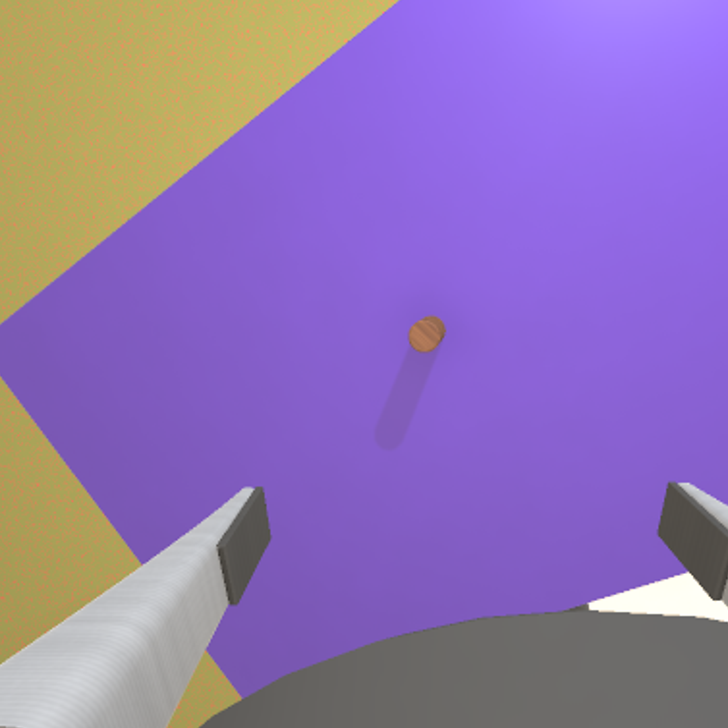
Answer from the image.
Input: i need the depth for the cylinder seen at x=427, y=335
1. 26.7 in 2. 12.8 in
Output: 2
Input: Is the camera more than 20 in away from the surface at x=354, y=56?
1. No 2. Yes
Output: 1
Input: For this image, determine the depth of the surface at x=705, y=456.
1. 12.5 in 2. 25.7 in 3. 6.1 in
Output: 1
Input: Determine whether the surface at x=240, y=674 or the surface at x=572, y=201 is closer to the camera.
1. the surface at x=240, y=674 2. the surface at x=572, y=201
Output: 2
Input: Please determine whether the surface at x=120, y=418 is closer to the camera than the surface at x=682, y=269.
1. No 2. Yes
Output: 1
Input: Along the viewing direction, how far away is the surface at x=226, y=373?
1. 30.0 in 2. 9.4 in 3. 53.7 in 4. 16.8 in
Output: 4
